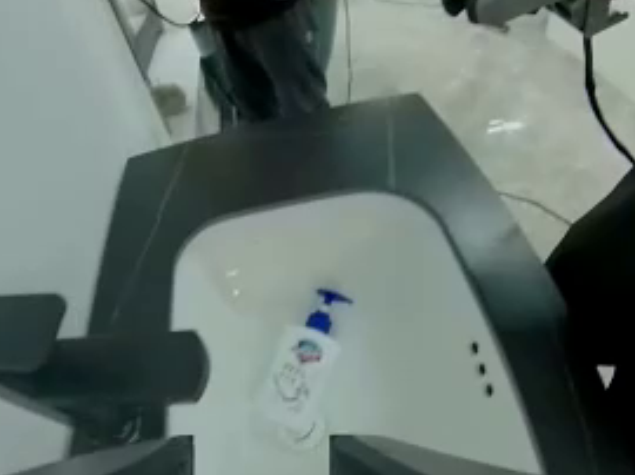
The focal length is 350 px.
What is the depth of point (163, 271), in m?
0.37
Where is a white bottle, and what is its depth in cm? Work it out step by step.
Location: (306, 351)
Endpoints: (287, 443), (312, 312)
Size in pixels = √((312 − 287)² + (443 − 312)²) = 133 px
Actual size ≈ 15.6 cm
Depth = focal length × actual size ÷ size in pixels = 350 × 15.6 ÷ 133 = 41.1 cm
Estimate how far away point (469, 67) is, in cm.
184.2
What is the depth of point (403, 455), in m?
0.07
